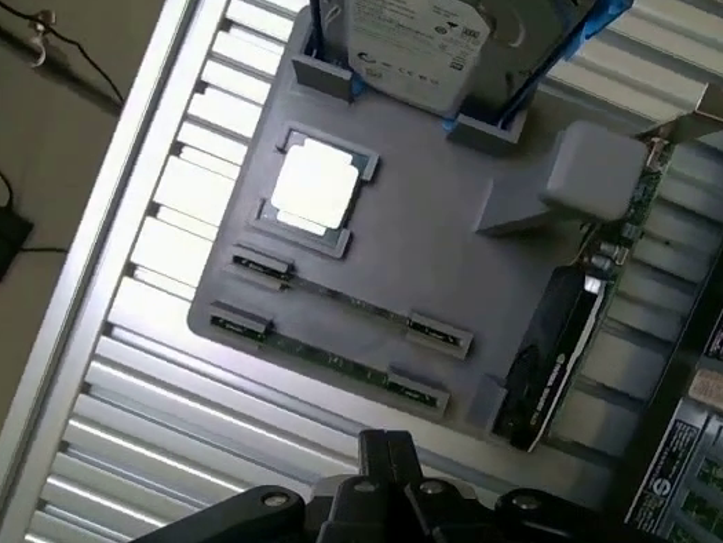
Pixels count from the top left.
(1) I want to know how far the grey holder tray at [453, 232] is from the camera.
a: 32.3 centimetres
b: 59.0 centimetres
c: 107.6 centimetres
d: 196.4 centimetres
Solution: a
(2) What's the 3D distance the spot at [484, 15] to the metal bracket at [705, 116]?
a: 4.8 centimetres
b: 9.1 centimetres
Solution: b
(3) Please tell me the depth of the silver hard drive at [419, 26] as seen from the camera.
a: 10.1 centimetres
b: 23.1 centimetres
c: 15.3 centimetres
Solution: b
